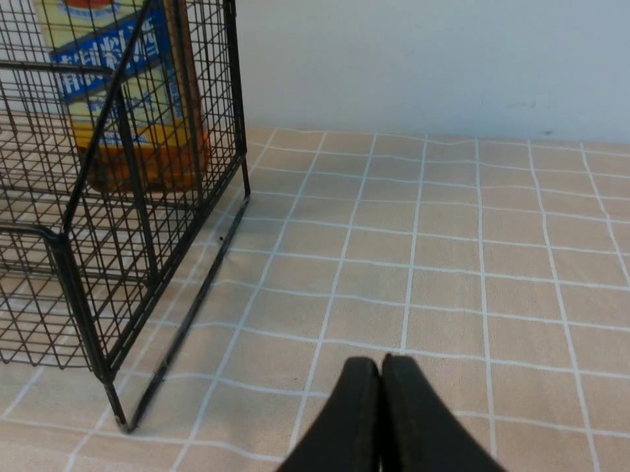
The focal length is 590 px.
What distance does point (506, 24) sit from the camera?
0.662 m

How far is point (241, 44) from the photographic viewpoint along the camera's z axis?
2.423 feet

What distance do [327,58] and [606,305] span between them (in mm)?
436

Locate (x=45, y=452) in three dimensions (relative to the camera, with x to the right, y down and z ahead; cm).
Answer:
(-16.7, 13.5, 38.4)

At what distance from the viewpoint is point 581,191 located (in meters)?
0.627

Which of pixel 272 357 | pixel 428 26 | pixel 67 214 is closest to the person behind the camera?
pixel 67 214

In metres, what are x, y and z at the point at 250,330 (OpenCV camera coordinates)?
(-0.050, 0.073, 0.462)

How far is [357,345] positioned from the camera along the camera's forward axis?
44.1 cm

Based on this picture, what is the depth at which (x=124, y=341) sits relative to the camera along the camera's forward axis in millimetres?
377

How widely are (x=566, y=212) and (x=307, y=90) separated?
0.353 m

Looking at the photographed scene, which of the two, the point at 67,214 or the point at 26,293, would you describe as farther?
the point at 26,293

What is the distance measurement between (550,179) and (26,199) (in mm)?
555

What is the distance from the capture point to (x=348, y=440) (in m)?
0.083

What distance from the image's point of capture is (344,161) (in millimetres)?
703

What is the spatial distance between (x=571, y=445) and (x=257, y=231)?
0.337 meters

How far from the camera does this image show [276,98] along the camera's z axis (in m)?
0.775

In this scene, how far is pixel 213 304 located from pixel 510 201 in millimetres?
328

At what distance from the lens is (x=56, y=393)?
1.396 ft

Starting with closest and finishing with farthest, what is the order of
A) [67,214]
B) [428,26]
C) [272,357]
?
[67,214] → [272,357] → [428,26]

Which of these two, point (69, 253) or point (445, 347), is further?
point (445, 347)

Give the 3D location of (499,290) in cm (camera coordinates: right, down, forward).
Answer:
(15.6, 4.6, 49.3)

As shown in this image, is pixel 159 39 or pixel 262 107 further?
pixel 262 107

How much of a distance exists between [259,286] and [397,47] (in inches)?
14.15
